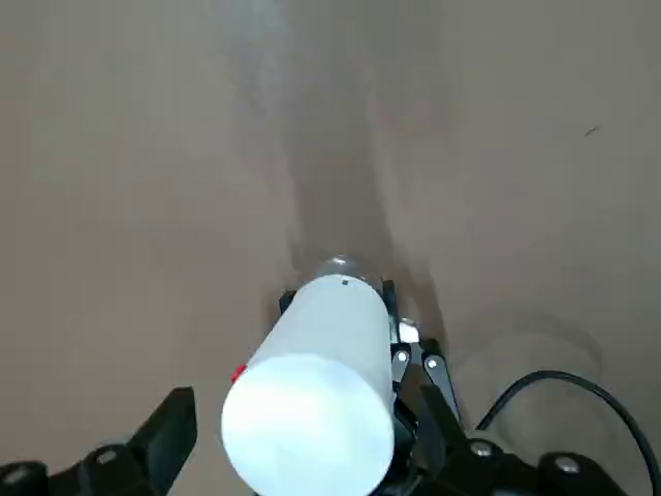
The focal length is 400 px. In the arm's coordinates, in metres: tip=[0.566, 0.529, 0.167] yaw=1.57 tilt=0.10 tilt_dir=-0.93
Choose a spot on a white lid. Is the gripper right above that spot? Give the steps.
White lid: at (306, 428)
Going straight down, the gripper lands at: (309, 389)
Offset right in the picture: about 0.003 m
Offset up in the picture: about 0.005 m (measured parallel to the ground, though from here the point appears below the landing spot)
Picture right, in the arm's axes = (cos(yaw), sin(yaw)) = (cos(1.57), sin(1.57)) = (0.001, 1.000)
Picture up, in the arm's axes = (-sin(yaw), cos(yaw)) = (-1.000, 0.001)
Move = offset right * picture right + offset up * picture up = 0.003 * (0.001, 1.000) + 0.005 * (-1.000, 0.001) = (-0.005, 0.003) m
Goal = tip + move = (0.566, 0.529) + (-0.005, 0.003) = (0.561, 0.532) m
Length of the move = sqrt((-0.005)^2 + 0.003^2) = 0.006 m
Lined up (within 0.02 m)? 0.006 < 0.02, so yes
